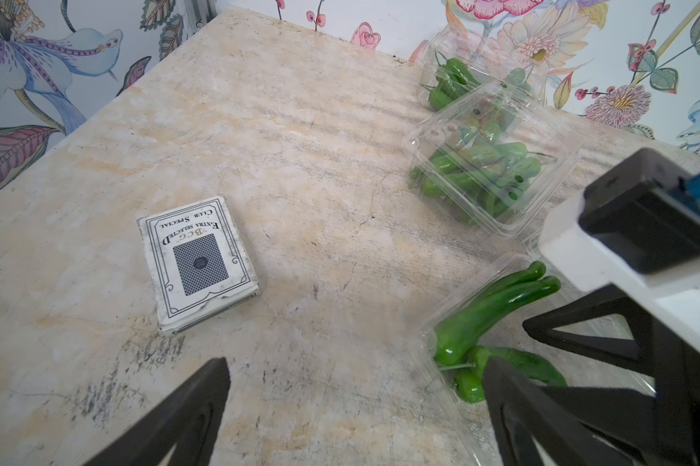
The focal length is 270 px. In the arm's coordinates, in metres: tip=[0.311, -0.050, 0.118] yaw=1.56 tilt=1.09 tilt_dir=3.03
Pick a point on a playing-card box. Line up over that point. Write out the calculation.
Playing-card box: pixel (195, 272)
Spot straight below the gripper: (326, 397)
Gap right in the picture ≈ -0.102 m
Gap up in the picture ≈ 0.071 m
Picture right, in the arm's axes = (cos(yaw), sin(yaw)) = (cos(1.56), sin(1.56)) = (0.011, 1.000)
Picture up, in the arm's axes = (-sin(yaw), cos(yaw)) = (-1.000, 0.011)
Move = gap right * picture right + gap up * picture up = -0.102 * (0.011, 1.000) + 0.071 * (-1.000, 0.011) = (-0.072, -0.101) m
Goal = tip + move = (0.311, -0.050) + (-0.072, -0.101) = (0.239, -0.151) m
Distance to move = sqrt((-0.072)^2 + (-0.101)^2) = 0.124 m
Lined up to begin with (within 0.02 m)? 0.124 >= 0.02, so no
